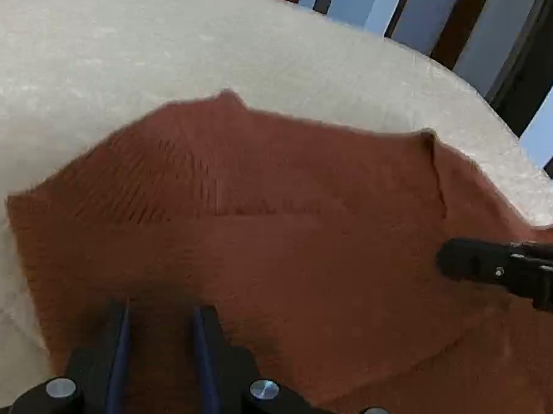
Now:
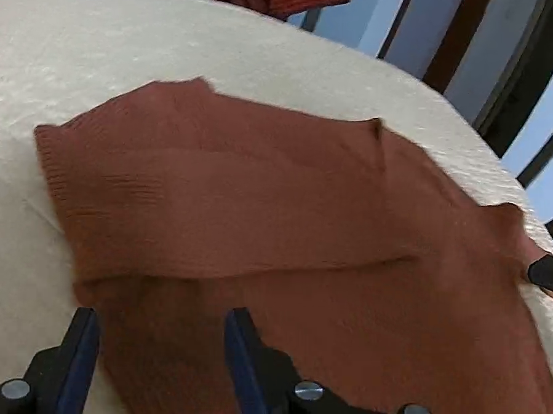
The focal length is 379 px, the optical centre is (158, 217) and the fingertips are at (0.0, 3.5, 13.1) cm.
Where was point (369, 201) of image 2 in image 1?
[430, 243]
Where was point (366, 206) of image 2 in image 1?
[428, 250]
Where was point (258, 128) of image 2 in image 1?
[300, 157]
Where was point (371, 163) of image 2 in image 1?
[426, 190]
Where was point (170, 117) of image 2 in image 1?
[195, 158]
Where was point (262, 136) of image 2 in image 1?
[306, 167]
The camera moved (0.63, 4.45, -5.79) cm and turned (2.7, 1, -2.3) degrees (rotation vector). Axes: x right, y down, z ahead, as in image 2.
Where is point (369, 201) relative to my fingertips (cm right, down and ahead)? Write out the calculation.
In image 1: (430, 243)
Lens distortion: too large to triangulate
Depth by eye ≈ 23.2 cm
Right of the camera ≈ 14.5 cm
Down from the camera ≈ -1.1 cm
From the fingertips = (right, down, depth) - fingertips = (14.5, -1.1, 23.2) - (0.0, 3.5, 13.1) = (14.5, -4.6, 10.1) cm
Would closing now pinch that exact spot? no
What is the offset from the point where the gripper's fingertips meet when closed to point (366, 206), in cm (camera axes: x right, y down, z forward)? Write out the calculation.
In image 1: (428, 250)
Lens distortion: too large to triangulate
Depth by eye ≈ 22.8 cm
Right of the camera ≈ 14.0 cm
Down from the camera ≈ -0.8 cm
From the fingertips = (right, down, depth) - fingertips = (14.0, -0.8, 22.8) - (0.0, 3.5, 13.1) = (14.0, -4.3, 9.7) cm
Would closing now pinch that exact spot? no
